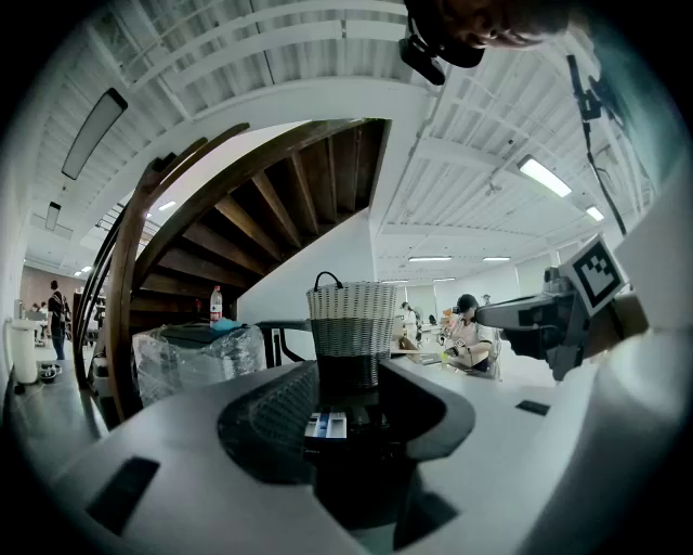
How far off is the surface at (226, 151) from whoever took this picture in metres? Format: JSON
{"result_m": 0.82}
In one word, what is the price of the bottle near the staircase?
Unknown
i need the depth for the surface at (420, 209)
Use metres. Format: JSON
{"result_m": 2.44}
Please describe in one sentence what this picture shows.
A wide-angle view from a gripper shows a two-toned woven basket on a table, with a dark wooden staircase behind it and several people in a bright room with a white ceiling.
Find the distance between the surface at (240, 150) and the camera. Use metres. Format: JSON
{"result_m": 0.83}
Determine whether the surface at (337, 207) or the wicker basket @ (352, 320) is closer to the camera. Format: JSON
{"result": "wicker basket @ (352, 320)"}
